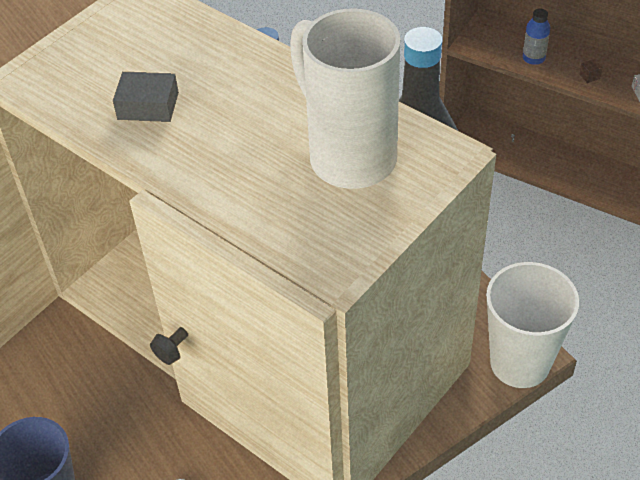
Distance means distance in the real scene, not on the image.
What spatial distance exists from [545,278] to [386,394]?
20.4 centimetres

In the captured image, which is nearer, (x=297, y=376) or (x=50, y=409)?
(x=297, y=376)

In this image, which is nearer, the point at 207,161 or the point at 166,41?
the point at 207,161

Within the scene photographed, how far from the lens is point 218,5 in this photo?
2869 mm

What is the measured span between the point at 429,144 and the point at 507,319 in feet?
0.862

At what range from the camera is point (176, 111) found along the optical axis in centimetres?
83.6

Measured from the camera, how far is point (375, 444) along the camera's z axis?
0.894 m

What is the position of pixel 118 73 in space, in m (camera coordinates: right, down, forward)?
(-0.164, -0.136, 0.867)

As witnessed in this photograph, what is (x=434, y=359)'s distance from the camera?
91.3 cm

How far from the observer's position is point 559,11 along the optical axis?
7.301 ft

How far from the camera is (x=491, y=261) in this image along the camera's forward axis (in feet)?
7.456

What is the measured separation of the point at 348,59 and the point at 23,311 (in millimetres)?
463

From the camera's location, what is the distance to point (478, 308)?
1051mm

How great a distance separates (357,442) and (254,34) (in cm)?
34.7

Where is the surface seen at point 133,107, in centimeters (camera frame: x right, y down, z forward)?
(-14.4, -10.2, 82.0)

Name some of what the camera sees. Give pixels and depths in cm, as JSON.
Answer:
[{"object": "mug", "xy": [349, 97], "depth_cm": 70.8}]

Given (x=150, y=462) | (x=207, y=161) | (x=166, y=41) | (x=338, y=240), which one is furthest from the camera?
(x=150, y=462)

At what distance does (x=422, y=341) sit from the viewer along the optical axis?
33.99 inches
